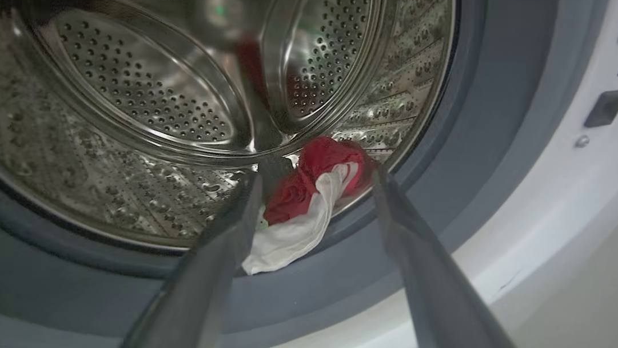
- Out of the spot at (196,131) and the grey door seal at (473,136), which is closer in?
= grey door seal at (473,136)
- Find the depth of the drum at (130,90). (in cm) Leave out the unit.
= 45.4
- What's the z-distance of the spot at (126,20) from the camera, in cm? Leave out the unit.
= 39.4
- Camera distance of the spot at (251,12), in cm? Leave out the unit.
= 42.7
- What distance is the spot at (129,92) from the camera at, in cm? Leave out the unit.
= 45.6
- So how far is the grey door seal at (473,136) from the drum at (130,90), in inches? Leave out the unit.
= 19.3
